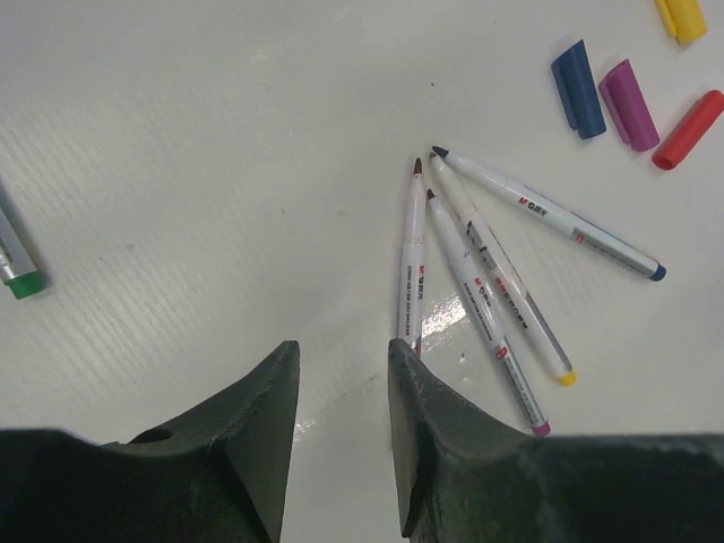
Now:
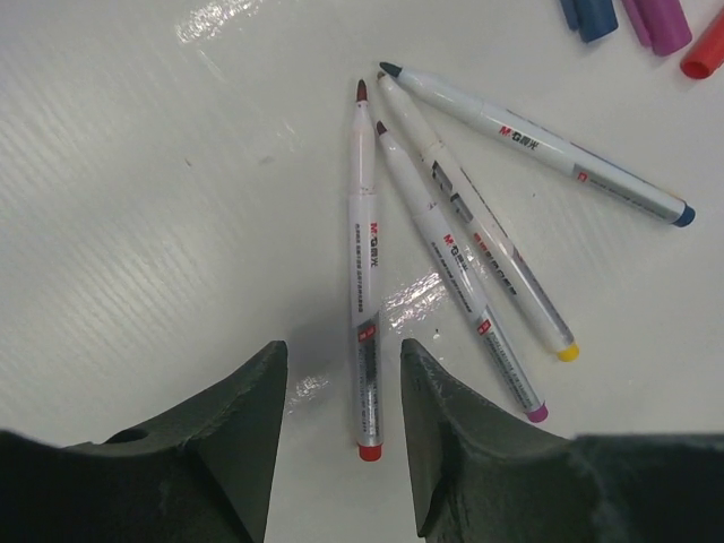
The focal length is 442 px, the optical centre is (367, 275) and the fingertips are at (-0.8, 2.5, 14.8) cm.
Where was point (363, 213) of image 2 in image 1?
[414, 257]
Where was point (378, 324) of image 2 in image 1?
[419, 346]
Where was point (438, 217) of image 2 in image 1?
[470, 264]
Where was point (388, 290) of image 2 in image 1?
[427, 319]
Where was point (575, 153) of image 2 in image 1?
[574, 220]
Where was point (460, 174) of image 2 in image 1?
[488, 232]
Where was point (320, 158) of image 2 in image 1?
[383, 214]
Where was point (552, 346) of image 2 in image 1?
[554, 372]
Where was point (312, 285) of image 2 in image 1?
[369, 312]
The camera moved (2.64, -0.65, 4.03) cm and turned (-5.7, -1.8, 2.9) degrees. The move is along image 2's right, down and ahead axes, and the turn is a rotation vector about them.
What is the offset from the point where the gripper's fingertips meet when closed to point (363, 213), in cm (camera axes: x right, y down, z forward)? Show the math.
In image 1: (414, 257)
Lens distortion: small
With the camera's turn undone = (414, 257) rotated by (5.7, 1.8, -2.9) degrees = (426, 210)
Parallax in x = 426 - 363 = 63 px
Pixels from centre = 426 - 367 = 59 px
Depth = (focal length * move right - pixels from centre * move ahead) / parallax = (442 * 2.64 - 59 * 4.03) / 63 = (1166.88 - 237.77) / 63 = 929.11 / 63 = 14.7 cm
Right of the camera = (x - centre x) * depth / focal length = (363 - 367) * 14.7 / 442 = -0.1 cm
Down from the camera = (y - centre y) * depth / focal length = (213 - 275) * 14.7 / 442 = -2.1 cm
Offset = (right, down, depth) - fingertips = (-0.1, -2.1, 14.7) - (-0.8, 2.5, 14.8) = (0.7, -4.6, -0.1) cm
Between the fingers? no
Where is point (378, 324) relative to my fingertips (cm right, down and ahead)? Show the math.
In image 1: (419, 346)
Lens distortion: small
With the camera's turn undone = (419, 346) rotated by (5.7, 1.8, -2.9) degrees = (435, 299)
Parallax in x = 435 - 378 = 57 px
Pixels from centre = 435 - 367 = 68 px
Depth = (focal length * move right - pixels from centre * move ahead) / parallax = (442 * 2.64 - 68 * 4.03) / 57 = (1166.88 - 274.04) / 57 = 892.84 / 57 = 15.7 cm
Right of the camera = (x - centre x) * depth / focal length = (378 - 367) * 15.7 / 442 = 0.4 cm
Down from the camera = (y - centre y) * depth / focal length = (324 - 275) * 15.7 / 442 = 1.7 cm
Offset = (right, down, depth) - fingertips = (0.4, 1.7, 15.7) - (-0.8, 2.5, 14.8) = (1.2, -0.8, 0.9) cm
Between the fingers? maybe
